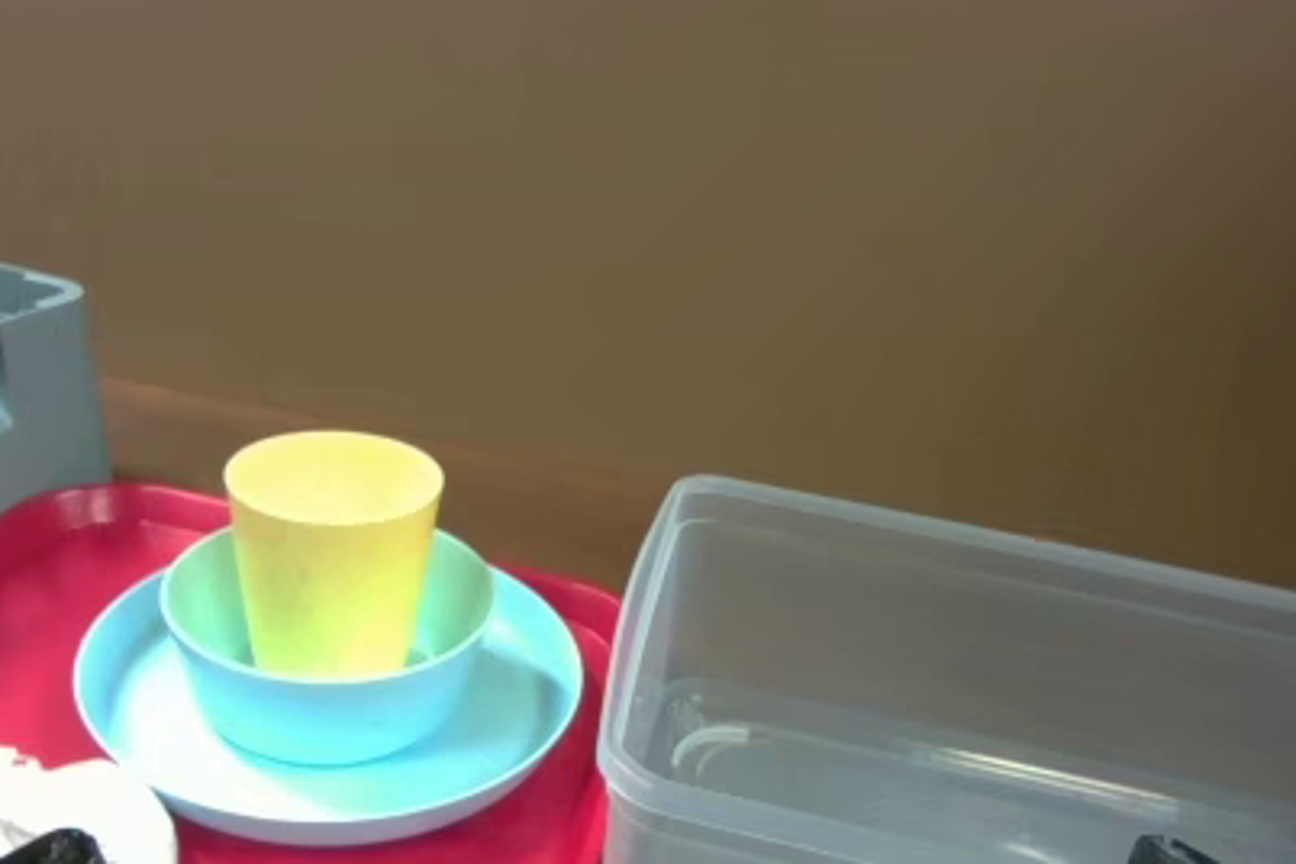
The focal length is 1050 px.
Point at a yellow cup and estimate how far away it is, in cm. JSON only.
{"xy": [333, 488], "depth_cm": 37.4}
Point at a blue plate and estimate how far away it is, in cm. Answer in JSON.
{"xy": [388, 797], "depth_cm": 34.6}
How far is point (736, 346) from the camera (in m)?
0.59
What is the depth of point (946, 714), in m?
0.41
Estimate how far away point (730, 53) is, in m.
0.53
